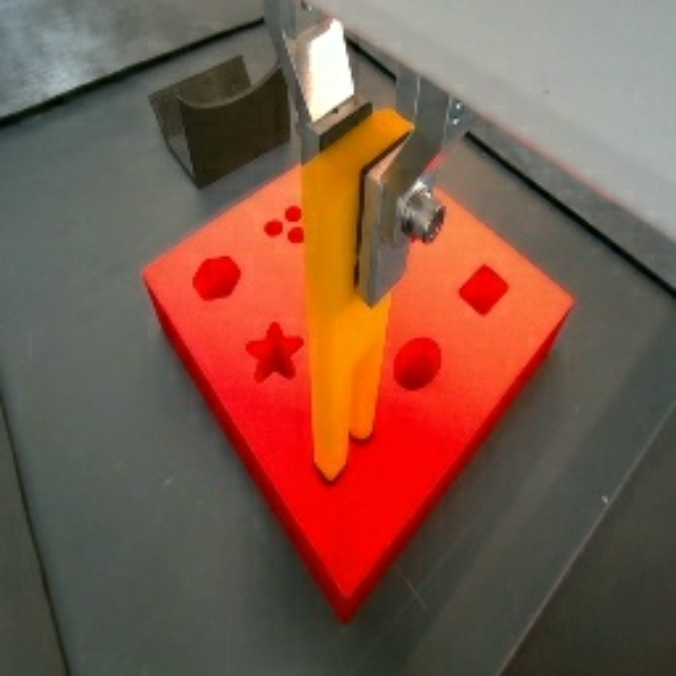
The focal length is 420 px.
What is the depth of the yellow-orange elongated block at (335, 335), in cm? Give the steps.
Physical size ≈ 14.1 cm
Opposite edges: (321, 470), (357, 129)
Size in pixels = √((357 − 321)² + (470 − 129)²) = 343 px
Depth = focal length × physical size / size in pixels = 420 × 14.1 / 343 = 17.3 cm
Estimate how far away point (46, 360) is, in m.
0.332
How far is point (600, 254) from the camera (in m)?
0.393
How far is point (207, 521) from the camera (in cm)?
27.2
